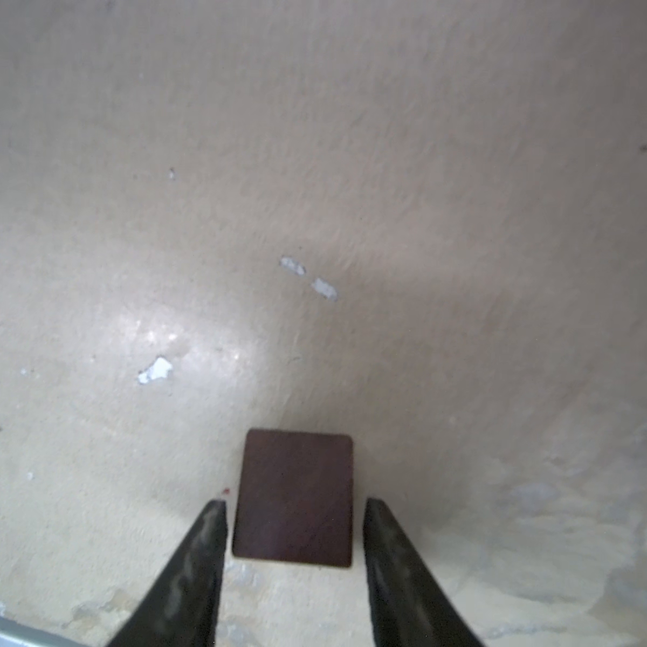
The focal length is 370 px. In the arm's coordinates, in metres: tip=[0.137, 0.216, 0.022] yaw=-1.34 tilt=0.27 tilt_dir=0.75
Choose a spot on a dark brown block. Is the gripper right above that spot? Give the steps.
Dark brown block: at (297, 476)
Spot straight below the gripper: (292, 526)
Error right in the image: about 0.001 m
Error up in the image: about 0.011 m
Image right, in the arm's axes = (cos(yaw), sin(yaw)) = (cos(-1.34), sin(-1.34)) = (0.229, -0.973)
Image up, in the arm's axes = (-sin(yaw), cos(yaw)) = (0.973, 0.229)
Move = error right * image right + error up * image up = 0.001 * (0.229, -0.973) + 0.011 * (0.973, 0.229) = (0.011, 0.002) m
Goal = tip + move = (0.137, 0.216) + (0.011, 0.002) = (0.148, 0.218) m
Length of the move = sqrt(0.011^2 + 0.002^2) = 0.011 m
Lined up (within 0.02 m)? 0.011 < 0.02, so yes
